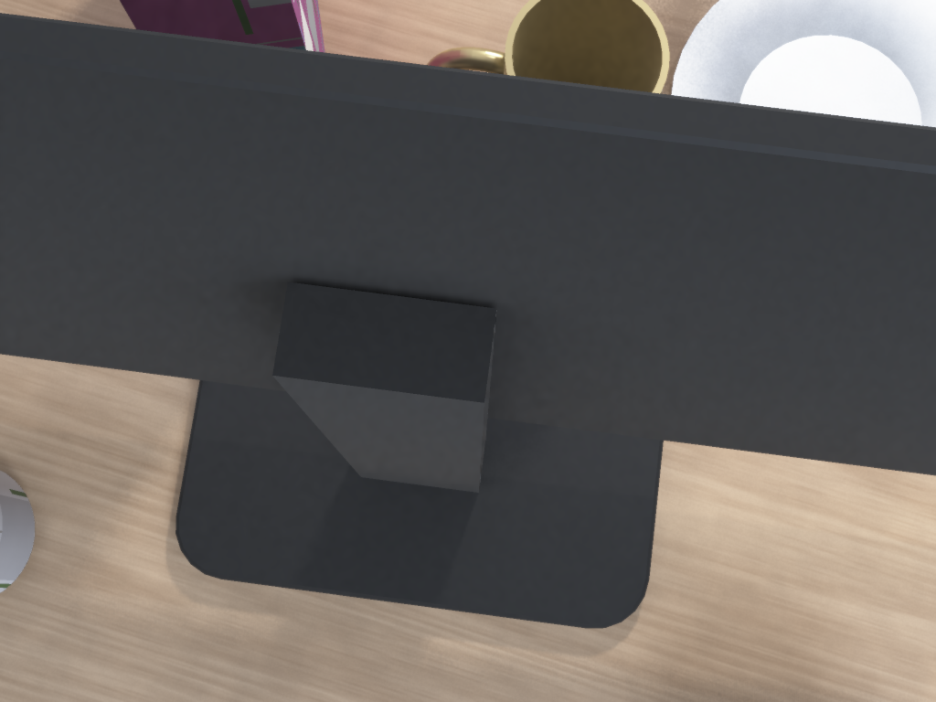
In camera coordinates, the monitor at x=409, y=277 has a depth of thirty-two centimetres.
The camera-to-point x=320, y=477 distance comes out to sixty centimetres.
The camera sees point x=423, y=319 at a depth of thirty-three centimetres.
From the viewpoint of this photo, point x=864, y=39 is sixty-four centimetres away.
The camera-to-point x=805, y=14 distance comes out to sixty-four centimetres.
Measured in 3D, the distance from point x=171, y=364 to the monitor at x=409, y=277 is twenty-two centimetres.
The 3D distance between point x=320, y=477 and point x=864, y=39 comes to thirty-five centimetres.
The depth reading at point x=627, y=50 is fifty-eight centimetres.
